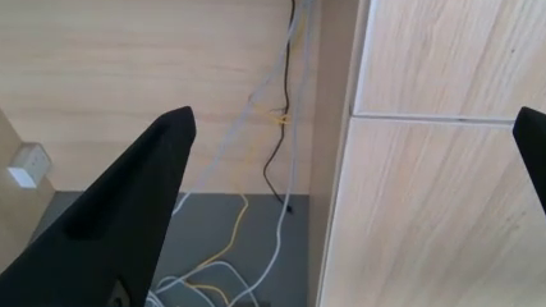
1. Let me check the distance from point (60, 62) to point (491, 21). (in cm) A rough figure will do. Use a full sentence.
The segment joining point (60, 62) and point (491, 21) has a length of 90 centimetres.
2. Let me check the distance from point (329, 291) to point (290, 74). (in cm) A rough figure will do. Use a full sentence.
The segment joining point (329, 291) and point (290, 74) has a length of 47 centimetres.
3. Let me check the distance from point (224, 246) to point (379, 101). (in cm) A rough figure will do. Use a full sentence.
The segment joining point (224, 246) and point (379, 101) has a length of 87 centimetres.
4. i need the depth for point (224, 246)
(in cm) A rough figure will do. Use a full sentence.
Point (224, 246) has a depth from the camera of 114 centimetres.
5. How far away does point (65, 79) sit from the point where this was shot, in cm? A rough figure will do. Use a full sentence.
The distance between the lens and point (65, 79) is 98 centimetres.
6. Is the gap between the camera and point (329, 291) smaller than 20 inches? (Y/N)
N
